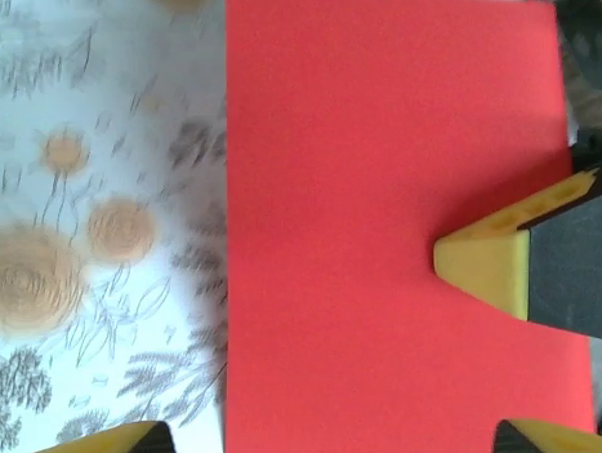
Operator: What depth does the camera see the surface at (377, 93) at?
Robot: 19.0 cm.
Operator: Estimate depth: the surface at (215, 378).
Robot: 22.5 cm.
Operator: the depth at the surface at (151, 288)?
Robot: 21.8 cm.
